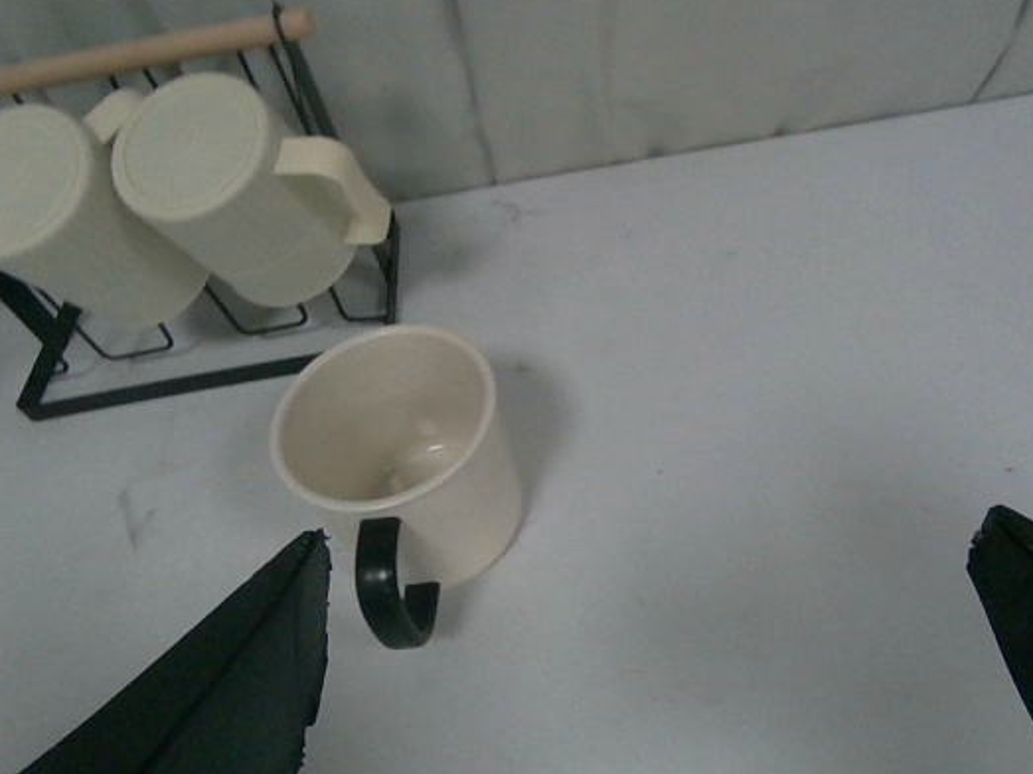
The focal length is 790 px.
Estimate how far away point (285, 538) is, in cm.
38.9
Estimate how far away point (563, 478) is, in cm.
39.0
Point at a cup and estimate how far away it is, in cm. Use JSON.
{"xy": [388, 437], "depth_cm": 39.8}
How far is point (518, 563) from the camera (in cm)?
36.4
